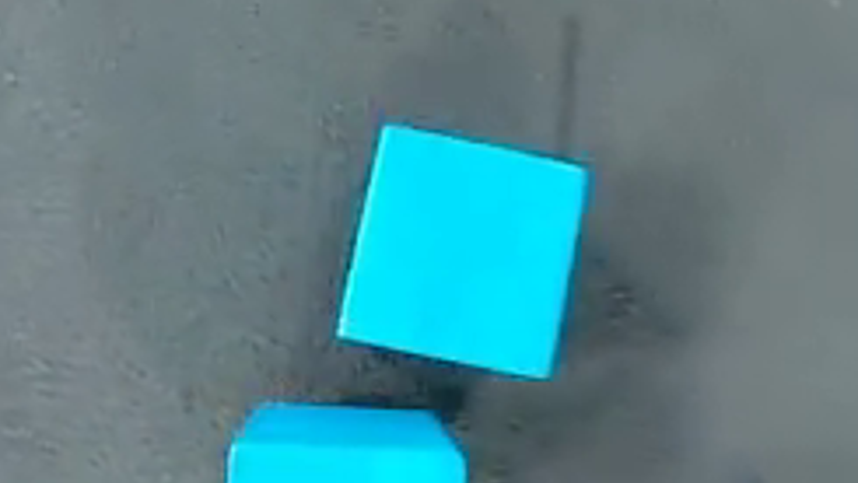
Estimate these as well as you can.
Operator: What is the depth value of the blue cube at (x=464, y=253)?
Robot: 99 mm.
Operator: The blue cube at (x=464, y=253): how wide?
Robot: 29 mm.
